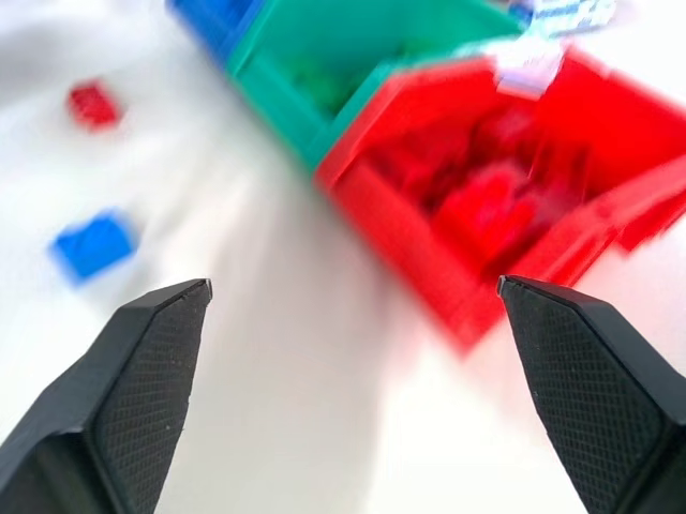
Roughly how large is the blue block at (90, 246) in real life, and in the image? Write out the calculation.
Physical size: about 3.2 cm
Edge pixels: (62, 262), (126, 227)
Size in pixels = sqrt((126 - 62)^2 + (262 - 227)^2) = 73 px
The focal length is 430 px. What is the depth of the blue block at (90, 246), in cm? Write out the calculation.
Depth = focal length * physical size / size in pixels = 430 * 3.2 / 73 = 18.8 cm
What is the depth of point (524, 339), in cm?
9.4
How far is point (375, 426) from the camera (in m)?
0.181
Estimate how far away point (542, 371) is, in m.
0.085
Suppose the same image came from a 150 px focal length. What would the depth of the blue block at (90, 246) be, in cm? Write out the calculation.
Depth = focal length * physical size / size in pixels = 150 * 3.2 / 73 = 6.6 cm
